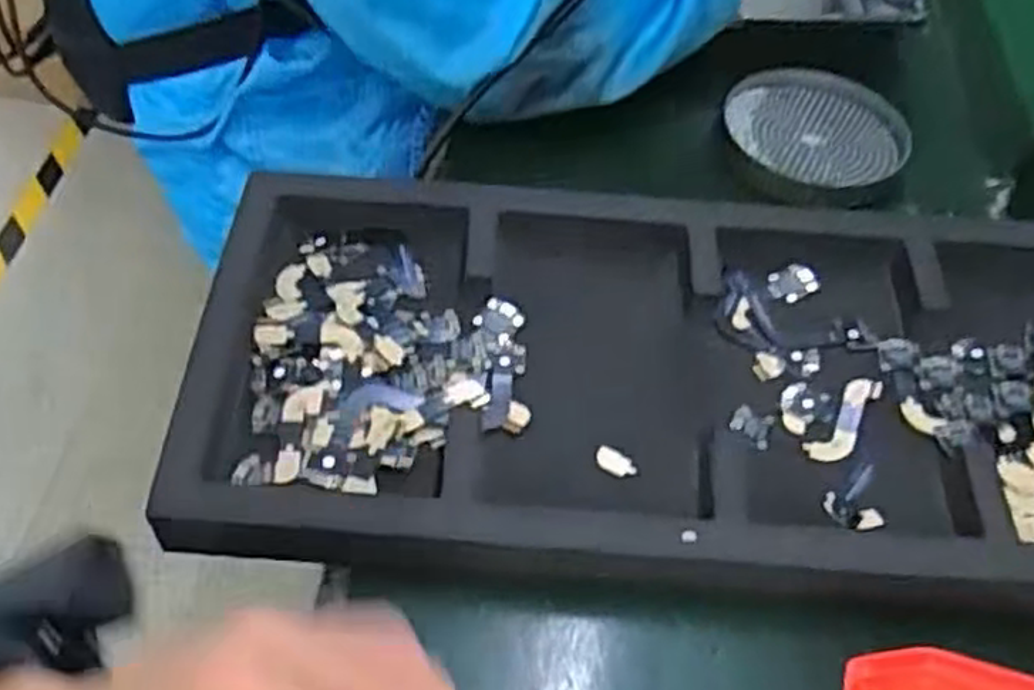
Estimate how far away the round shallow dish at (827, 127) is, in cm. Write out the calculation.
Edge pixels: (724, 134), (912, 134)
Real span ~ 11.9 cm
Span in pixels = 912 - 724 = 188 px
Focal length ~ 940 px
Distance = focal length * real span / span in pixels = 940 * 11.9 / 188 = 59.5 cm
